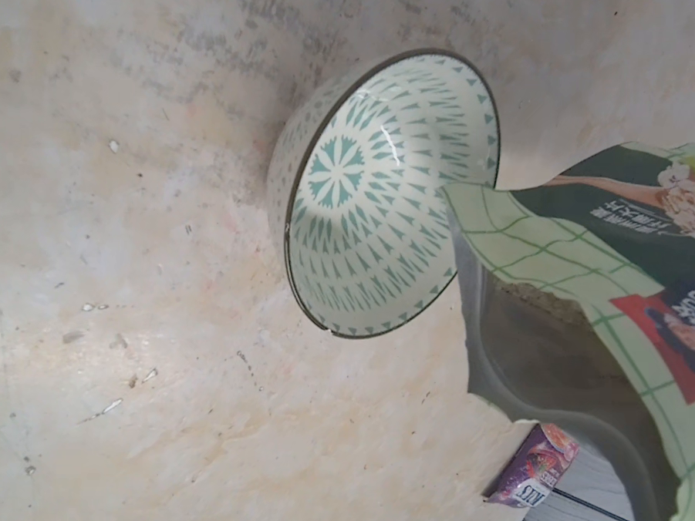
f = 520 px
For my depth test, please say which of pixel column 649, row 260 and pixel column 691, row 500 is the farther object. pixel column 649, row 260
I'd like the distance from the camera to pixel column 280, row 38. I need it in m. Leave out the unit. 0.220
Taking depth into account, what's the distance between pixel column 649, row 260 and pixel column 224, row 494, in m? Leave out the unit. 0.258
How far away does pixel column 224, row 494 sit from the point where this was shot, in m? Leave out the unit. 0.310
From this vantage point, how far off is pixel column 147, row 316, in m? Leave out the unit. 0.230
What is the distance between pixel column 147, row 316 and pixel column 280, row 38, measured point to point, in m? Leave out the unit. 0.128
Depth-wise, how much farther is pixel column 575, row 37 than pixel column 421, row 9, in m? Leave out the unit. 0.086
